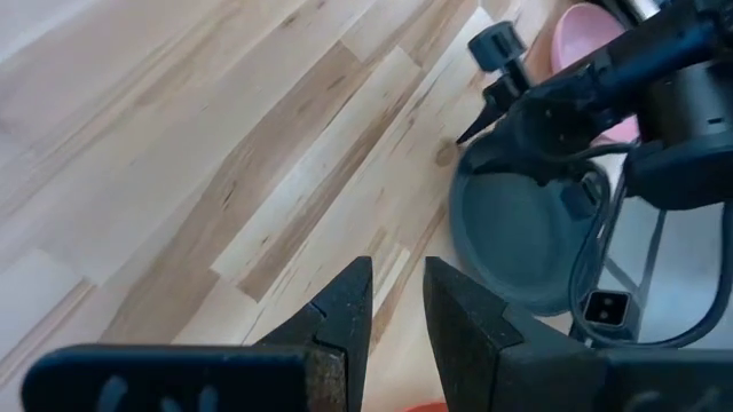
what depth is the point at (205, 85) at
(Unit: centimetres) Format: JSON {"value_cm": 28.5}
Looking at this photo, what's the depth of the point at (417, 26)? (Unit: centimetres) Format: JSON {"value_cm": 39.7}
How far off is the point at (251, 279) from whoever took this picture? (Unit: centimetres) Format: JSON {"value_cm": 27.8}
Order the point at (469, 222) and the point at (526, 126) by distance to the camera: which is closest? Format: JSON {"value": "point at (526, 126)"}
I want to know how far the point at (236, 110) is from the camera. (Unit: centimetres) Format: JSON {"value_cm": 29.3}
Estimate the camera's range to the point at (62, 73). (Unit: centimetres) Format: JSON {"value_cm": 24.3}
